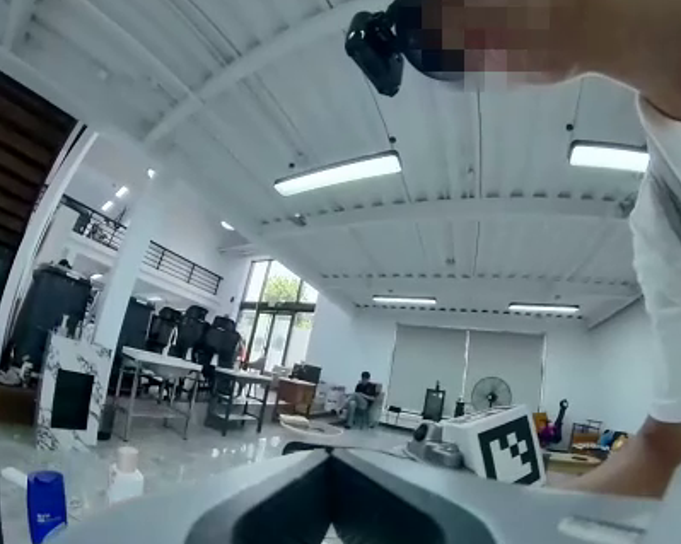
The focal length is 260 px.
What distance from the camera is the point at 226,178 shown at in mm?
2881

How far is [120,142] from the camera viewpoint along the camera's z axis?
1.99m

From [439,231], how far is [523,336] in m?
3.26

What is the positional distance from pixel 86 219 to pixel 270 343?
6.55 metres

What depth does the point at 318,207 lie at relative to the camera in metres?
3.23

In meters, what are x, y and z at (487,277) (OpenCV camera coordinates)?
(2.387, 0.014, 3.978)

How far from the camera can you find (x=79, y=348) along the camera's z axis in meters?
1.22

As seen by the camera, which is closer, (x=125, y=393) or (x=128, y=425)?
(x=128, y=425)

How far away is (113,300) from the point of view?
5.892 ft

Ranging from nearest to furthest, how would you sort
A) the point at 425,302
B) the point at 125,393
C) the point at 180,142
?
the point at 125,393 < the point at 180,142 < the point at 425,302

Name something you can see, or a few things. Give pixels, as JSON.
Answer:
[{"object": "pink bottle", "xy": [123, 478]}]

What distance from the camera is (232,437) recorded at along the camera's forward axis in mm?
2428

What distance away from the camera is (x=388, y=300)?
4.70 meters

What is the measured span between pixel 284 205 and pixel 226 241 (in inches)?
136.75

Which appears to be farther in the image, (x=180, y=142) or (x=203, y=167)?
(x=203, y=167)

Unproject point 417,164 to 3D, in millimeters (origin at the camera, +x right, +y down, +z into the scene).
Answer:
(708, -1008, 2359)

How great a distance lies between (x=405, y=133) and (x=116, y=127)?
2.61 meters

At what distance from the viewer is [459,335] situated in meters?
4.89
